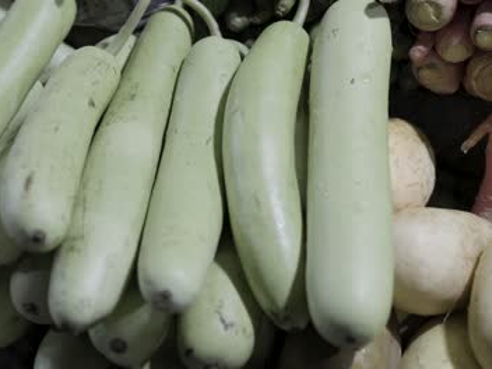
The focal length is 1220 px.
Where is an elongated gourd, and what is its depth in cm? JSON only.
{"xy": [119, 178], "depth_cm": 110.9}
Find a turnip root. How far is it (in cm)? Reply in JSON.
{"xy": [410, 165], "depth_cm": 124.9}
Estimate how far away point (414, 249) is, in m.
1.160
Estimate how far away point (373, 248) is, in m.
1.049
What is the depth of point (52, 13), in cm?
123.3
